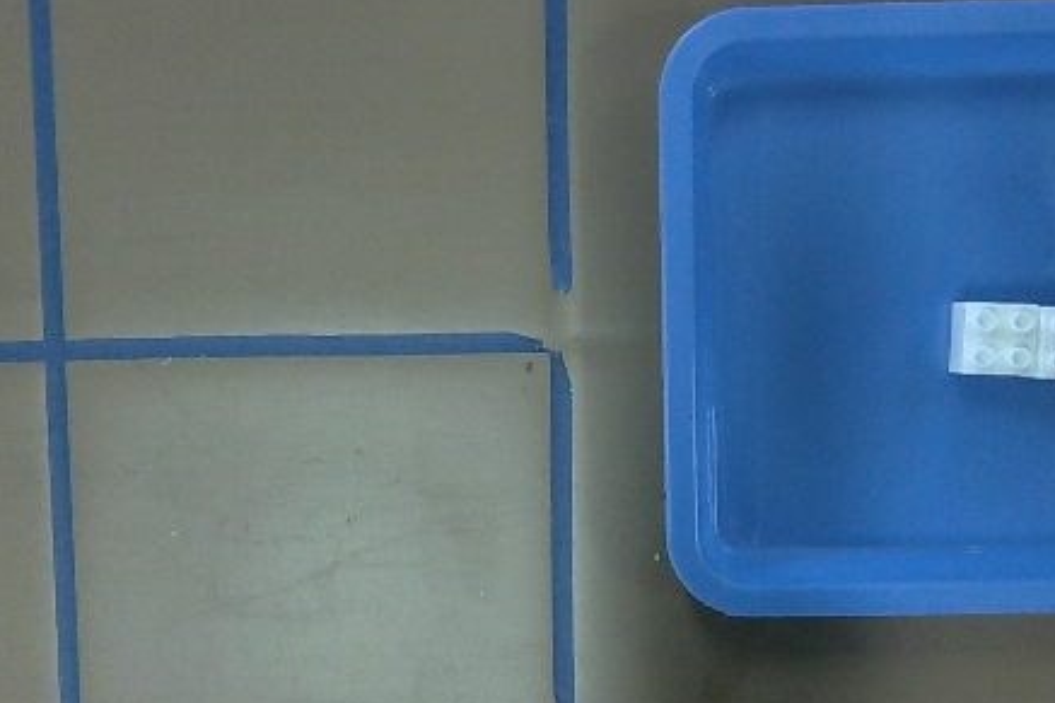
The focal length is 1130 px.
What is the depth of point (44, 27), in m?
0.50
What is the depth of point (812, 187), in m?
0.50
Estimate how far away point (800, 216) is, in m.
0.50
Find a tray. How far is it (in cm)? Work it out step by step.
Location: (877, 165)
Opposite edges: (993, 2), (1004, 610)
Size in pixels = √((1004 - 993)² + (610 - 2)²) = 608 px
Real size ≈ 24.4 cm
Distance from the camera = focal length × real size / size in pixels = 1130 × 24.4 / 608 = 45.3 cm
